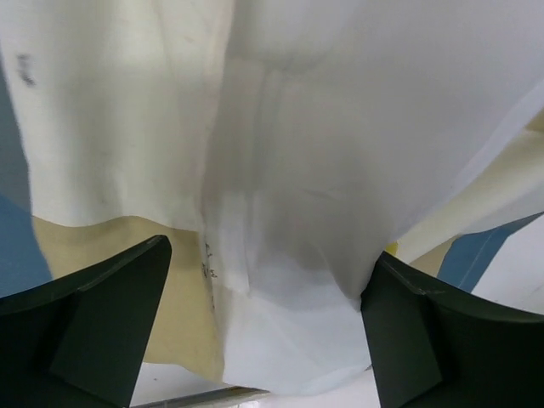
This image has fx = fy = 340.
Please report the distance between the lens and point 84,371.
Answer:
~8.4 cm
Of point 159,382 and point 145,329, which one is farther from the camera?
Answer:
point 159,382
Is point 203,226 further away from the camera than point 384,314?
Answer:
yes
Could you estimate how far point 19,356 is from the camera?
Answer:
~6.3 cm
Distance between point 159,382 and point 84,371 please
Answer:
~37.0 cm
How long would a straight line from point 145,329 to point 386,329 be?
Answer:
~8.6 cm
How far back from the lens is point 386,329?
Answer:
~10.4 cm
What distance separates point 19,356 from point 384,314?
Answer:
~9.5 cm
